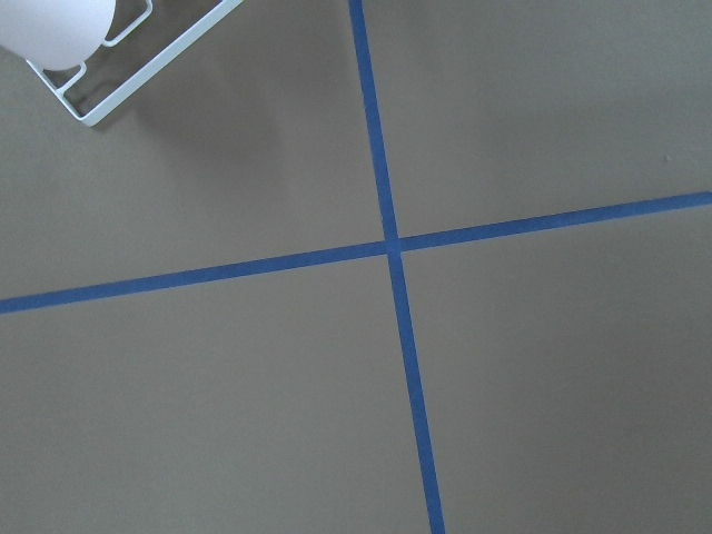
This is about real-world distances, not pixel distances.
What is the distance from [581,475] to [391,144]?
26.9cm

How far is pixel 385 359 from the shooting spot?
14.40 inches

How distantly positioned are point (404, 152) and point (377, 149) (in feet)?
0.064

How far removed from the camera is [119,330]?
1.210ft

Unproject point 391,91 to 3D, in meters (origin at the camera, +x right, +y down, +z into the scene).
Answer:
(0.025, -0.130, 0.376)

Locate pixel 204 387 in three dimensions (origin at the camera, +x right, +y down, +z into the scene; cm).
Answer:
(-10.8, 8.3, 36.6)

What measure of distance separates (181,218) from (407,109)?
0.181 m

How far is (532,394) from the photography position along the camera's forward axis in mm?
363

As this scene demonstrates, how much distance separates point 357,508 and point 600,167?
0.974 ft

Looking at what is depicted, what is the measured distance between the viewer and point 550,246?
369mm

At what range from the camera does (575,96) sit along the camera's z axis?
37.5 centimetres

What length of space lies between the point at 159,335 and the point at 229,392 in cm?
6.4

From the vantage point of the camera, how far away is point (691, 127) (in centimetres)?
37.2

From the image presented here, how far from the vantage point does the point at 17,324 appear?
0.370m

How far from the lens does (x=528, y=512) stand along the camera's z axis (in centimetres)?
35.9

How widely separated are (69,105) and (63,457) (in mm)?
252

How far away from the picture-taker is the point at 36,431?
1.201 feet

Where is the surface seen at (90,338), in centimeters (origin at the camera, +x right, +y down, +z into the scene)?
(-19.0, 4.9, 36.9)
